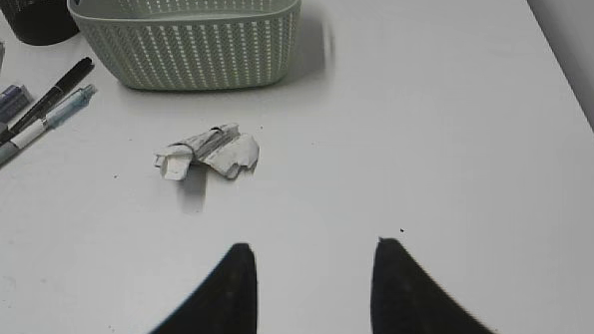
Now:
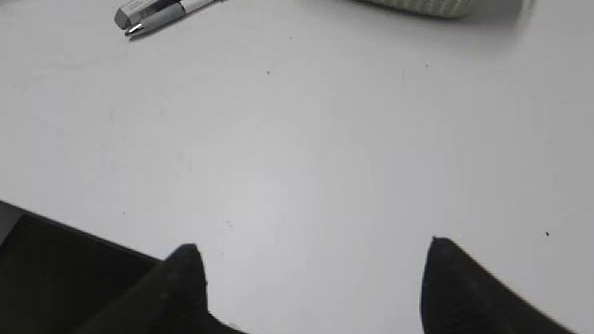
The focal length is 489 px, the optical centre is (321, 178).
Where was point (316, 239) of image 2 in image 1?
hidden
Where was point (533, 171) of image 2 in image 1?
[376, 185]
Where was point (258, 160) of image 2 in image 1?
[127, 259]
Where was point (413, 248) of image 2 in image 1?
[297, 285]
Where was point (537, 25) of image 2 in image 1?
[342, 70]
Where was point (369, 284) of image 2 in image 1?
[266, 333]
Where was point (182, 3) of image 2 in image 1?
[13, 141]
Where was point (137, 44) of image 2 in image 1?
out of view
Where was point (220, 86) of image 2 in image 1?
[71, 204]
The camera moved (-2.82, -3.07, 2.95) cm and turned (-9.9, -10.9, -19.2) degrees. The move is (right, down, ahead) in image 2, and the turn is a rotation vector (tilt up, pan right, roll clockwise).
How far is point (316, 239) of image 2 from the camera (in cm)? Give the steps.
In image 1: hidden, so can't triangulate
Depth: about 34.6 cm
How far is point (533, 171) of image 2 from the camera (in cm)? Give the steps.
In image 1: (376, 185)
Lens distortion: small
Corrected for the turn = (376, 185) rotated by (9.9, 10.9, 19.2) degrees = (482, 135)
Disparity in x = 482 - 533 = -51 px
Pixels from centre = 482 - 321 = 161 px
Depth = (focal length * move right - pixels from centre * move ahead) / disparity = (489 * (-2.82) - 161 * 2.95) / (-51) = (-1378.98 - 474.95) / (-51) = -1853.93 / (-51) = 36.4 cm
